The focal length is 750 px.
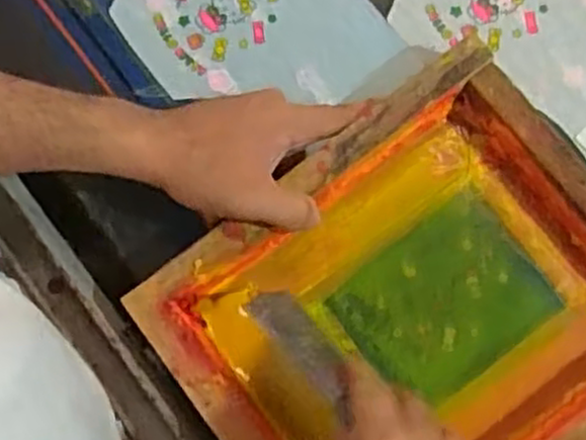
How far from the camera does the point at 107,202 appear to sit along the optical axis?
0.523 metres

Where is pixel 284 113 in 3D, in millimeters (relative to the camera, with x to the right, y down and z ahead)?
(-4, -65, 468)

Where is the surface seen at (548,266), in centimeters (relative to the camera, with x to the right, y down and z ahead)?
(17.4, 3.2, 50.1)

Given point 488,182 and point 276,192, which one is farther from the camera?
point 488,182

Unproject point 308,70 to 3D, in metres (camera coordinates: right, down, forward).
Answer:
(0.012, -0.107, 0.545)

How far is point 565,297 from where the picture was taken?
0.494m

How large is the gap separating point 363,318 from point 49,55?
30.9 centimetres

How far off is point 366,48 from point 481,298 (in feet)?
0.649

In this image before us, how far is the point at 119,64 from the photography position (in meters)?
0.565

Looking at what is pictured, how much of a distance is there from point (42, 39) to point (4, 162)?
0.564 ft

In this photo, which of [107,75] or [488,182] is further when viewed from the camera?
[107,75]

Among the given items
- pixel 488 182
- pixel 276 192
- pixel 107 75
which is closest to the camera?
pixel 276 192

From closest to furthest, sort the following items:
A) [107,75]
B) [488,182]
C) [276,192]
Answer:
[276,192] → [488,182] → [107,75]

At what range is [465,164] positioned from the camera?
51.6 cm

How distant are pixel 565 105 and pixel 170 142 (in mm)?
275

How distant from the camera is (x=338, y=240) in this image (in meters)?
0.515

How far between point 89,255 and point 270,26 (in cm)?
20.6

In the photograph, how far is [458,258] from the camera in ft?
1.653

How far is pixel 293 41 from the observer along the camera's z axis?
0.550 meters

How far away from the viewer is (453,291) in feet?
1.636

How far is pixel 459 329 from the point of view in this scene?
49.2 centimetres

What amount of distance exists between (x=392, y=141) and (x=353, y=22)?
0.354ft
